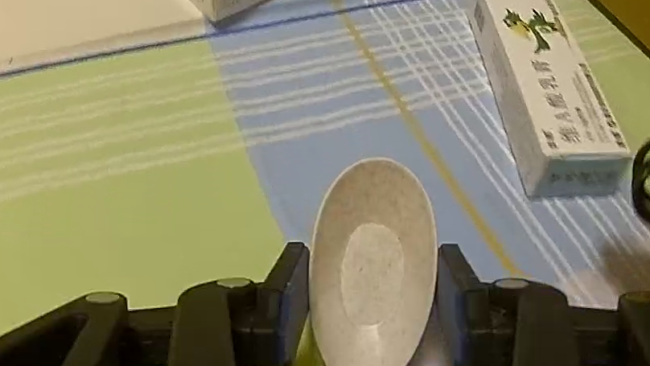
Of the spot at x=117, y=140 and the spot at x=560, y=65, the spot at x=560, y=65 is higher.
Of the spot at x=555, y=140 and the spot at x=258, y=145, the spot at x=555, y=140 is higher.
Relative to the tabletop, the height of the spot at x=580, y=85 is 1 inch.
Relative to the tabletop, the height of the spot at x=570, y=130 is 1 inch.
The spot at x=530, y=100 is 1 inch above the tabletop.
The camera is 7 inches above the tabletop.
